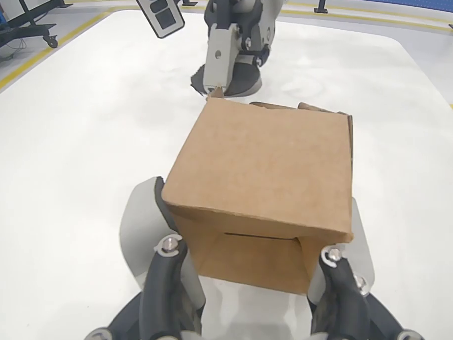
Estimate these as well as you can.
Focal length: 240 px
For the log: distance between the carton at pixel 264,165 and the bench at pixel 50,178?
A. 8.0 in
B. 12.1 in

A

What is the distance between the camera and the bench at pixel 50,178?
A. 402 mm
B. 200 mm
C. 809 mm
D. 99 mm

B

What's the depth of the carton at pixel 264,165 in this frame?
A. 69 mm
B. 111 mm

B

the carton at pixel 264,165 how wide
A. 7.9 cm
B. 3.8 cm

A

